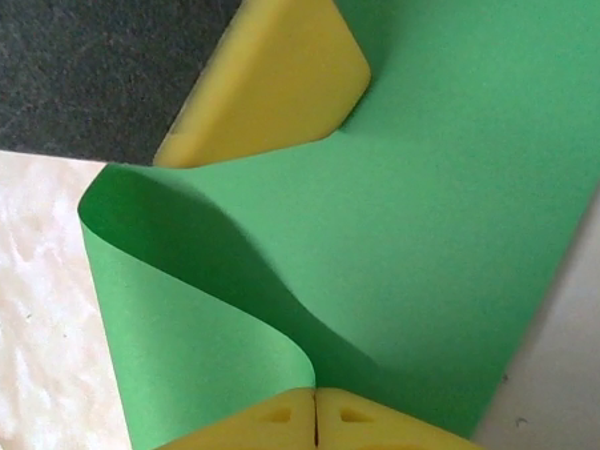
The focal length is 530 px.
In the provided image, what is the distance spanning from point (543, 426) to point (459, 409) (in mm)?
13

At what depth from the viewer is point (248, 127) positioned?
0.078 m

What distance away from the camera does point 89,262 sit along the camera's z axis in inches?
5.05

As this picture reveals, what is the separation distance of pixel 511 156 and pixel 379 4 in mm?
38

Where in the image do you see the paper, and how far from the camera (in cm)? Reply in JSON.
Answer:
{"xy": [482, 159], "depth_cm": 8.7}

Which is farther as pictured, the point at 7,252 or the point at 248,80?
the point at 7,252

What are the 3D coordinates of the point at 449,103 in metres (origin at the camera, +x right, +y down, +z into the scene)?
(0.026, -0.021, 0.090)

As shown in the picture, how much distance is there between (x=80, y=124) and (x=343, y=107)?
0.046 m

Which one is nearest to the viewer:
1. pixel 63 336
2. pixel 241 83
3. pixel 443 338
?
pixel 241 83

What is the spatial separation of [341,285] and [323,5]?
2.00 inches

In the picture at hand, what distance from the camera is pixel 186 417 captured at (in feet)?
0.370

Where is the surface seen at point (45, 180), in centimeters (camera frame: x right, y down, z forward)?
(-7.1, -1.3, 14.7)

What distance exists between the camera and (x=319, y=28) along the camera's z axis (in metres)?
0.073

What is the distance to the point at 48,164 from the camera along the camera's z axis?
0.147 metres

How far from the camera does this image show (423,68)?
9.2 cm

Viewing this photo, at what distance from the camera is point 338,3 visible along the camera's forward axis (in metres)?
0.102

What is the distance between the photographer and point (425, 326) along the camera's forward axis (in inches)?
3.60

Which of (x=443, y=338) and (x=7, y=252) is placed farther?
(x=7, y=252)
